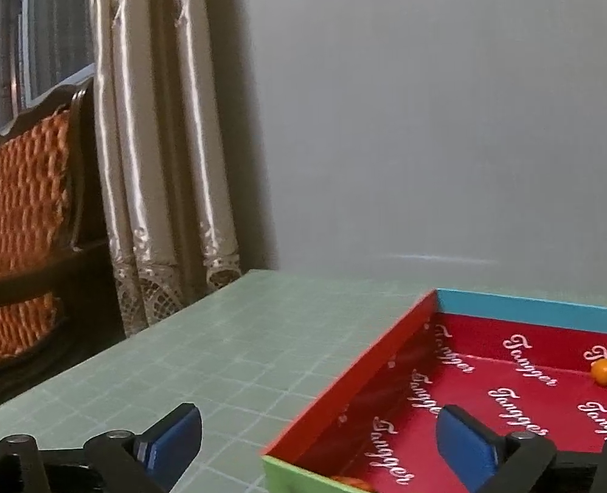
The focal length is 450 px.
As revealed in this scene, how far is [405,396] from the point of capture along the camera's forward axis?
0.322 meters

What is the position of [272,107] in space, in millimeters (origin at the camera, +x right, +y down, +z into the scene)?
(-52, -230, 730)

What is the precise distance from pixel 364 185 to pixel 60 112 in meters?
0.662

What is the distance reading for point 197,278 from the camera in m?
0.769

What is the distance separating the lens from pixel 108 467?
0.078 meters

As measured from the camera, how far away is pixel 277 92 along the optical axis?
71.9 cm

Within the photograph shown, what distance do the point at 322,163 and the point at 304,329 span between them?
317 millimetres

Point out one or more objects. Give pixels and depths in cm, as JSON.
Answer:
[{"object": "red box", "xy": [350, 411], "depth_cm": 25.7}]

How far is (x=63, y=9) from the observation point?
1310mm

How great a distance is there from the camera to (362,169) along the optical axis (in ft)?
2.203

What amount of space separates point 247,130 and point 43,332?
22.36 inches

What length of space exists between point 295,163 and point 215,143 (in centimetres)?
13.5

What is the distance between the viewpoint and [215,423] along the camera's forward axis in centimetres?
31.5

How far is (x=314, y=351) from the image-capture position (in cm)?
42.2

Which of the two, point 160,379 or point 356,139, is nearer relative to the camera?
point 160,379

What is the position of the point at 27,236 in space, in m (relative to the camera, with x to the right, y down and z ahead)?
(-0.604, -0.039, 0.869)

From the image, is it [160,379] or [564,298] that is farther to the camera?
[564,298]
